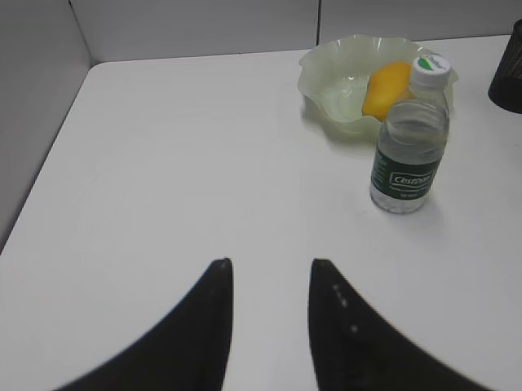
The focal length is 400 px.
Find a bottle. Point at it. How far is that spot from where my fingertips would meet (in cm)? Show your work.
Where the fingertips would meet: pixel (270, 299), depth ~ 12.0 cm
Bottle: pixel (416, 125), depth ~ 36.1 cm
Forward = object depth - fingertip depth = 36.1 - 12.0 = 24.1 cm
Right of the fingertips ~ 13.6 cm
Down from the fingertips ~ -8.5 cm
Distance = sqrt(forward**2 + right**2 + down**2) = sqrt(24.1**2 + 13.6**2 + (-8.5)**2) = 28.9 cm
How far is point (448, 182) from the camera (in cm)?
46.7
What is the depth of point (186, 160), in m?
0.515
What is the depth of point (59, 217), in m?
0.459
